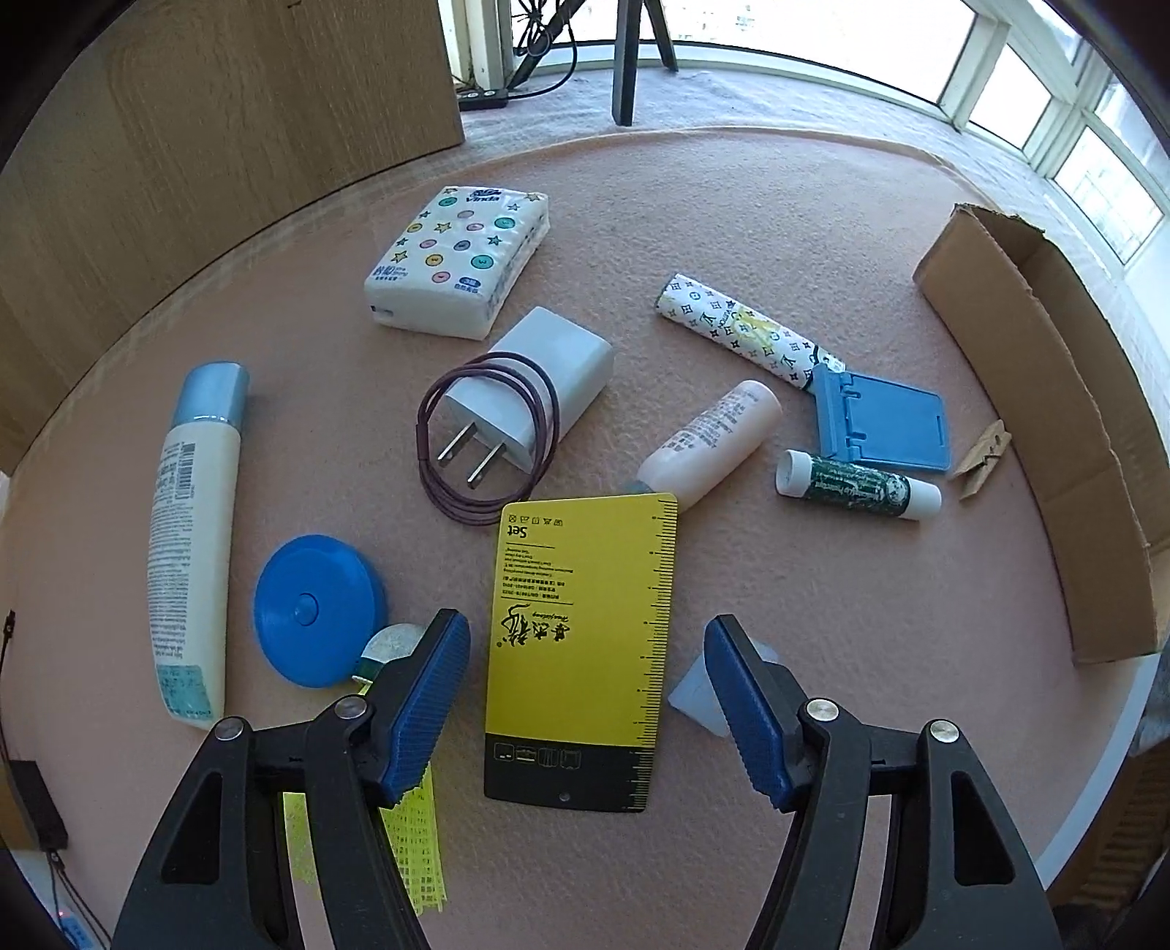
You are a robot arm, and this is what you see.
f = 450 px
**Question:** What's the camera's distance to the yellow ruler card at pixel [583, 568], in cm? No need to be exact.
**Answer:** 12 cm.

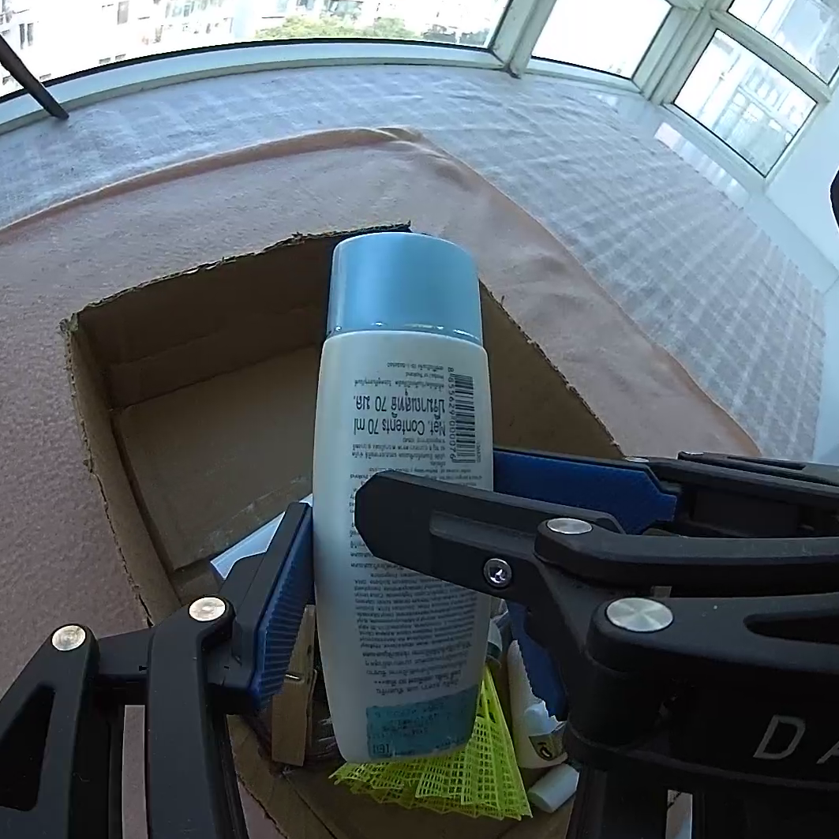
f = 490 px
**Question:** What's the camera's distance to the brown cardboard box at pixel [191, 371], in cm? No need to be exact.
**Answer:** 20 cm.

